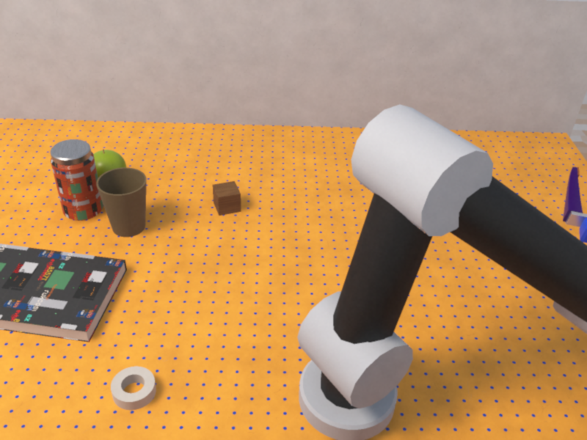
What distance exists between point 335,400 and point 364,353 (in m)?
0.116

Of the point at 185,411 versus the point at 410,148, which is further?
the point at 185,411

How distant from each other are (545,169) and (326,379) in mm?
819

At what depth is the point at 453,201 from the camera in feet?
2.109

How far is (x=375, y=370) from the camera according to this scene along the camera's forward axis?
75.2 centimetres

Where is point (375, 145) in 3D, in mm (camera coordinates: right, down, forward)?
(87, -79, 659)

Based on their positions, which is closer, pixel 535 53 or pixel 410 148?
pixel 410 148

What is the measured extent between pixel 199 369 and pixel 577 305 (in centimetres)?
52.0

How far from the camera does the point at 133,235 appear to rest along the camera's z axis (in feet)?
3.734

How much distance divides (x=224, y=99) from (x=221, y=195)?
34.8 cm

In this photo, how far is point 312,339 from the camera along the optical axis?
79.3cm

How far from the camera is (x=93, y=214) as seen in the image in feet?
3.830

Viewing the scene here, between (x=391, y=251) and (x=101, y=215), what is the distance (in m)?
0.688

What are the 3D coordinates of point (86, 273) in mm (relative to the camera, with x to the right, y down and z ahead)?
(-341, 89, 1023)

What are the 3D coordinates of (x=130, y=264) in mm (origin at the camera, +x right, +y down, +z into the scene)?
(-284, 77, 1081)

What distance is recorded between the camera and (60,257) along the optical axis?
1.051 m

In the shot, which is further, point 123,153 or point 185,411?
point 123,153

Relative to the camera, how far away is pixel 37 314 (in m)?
0.949

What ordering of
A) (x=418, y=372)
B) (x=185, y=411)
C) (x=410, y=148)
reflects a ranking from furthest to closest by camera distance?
1. (x=418, y=372)
2. (x=185, y=411)
3. (x=410, y=148)

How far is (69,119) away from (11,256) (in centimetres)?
50.9

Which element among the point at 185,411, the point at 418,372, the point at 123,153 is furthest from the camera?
the point at 123,153

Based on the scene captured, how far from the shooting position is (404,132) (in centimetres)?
64.6

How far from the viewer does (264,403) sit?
86.9 centimetres
